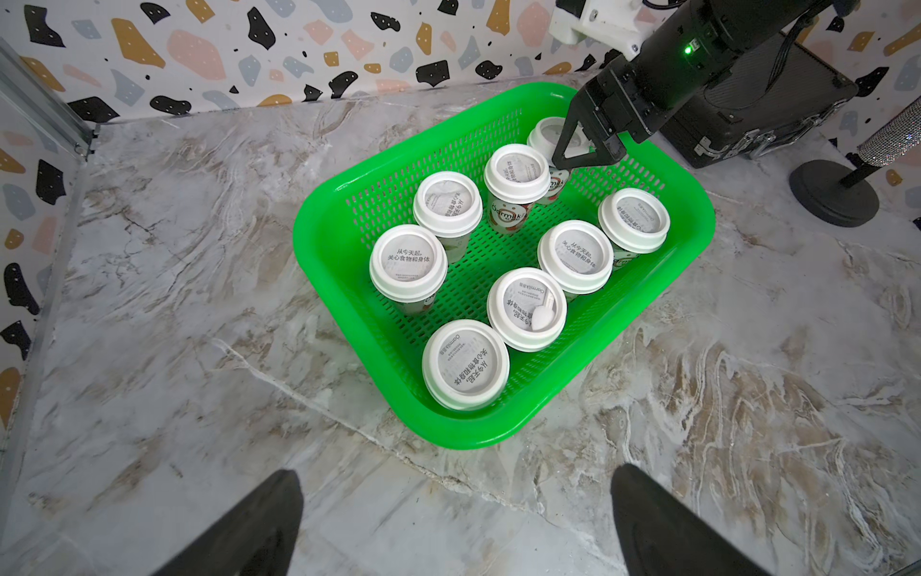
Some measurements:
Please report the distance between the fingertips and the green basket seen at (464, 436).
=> roughly 5.2 in
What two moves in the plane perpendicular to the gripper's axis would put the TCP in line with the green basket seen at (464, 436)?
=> 0.3 in to the right, 3.5 in down
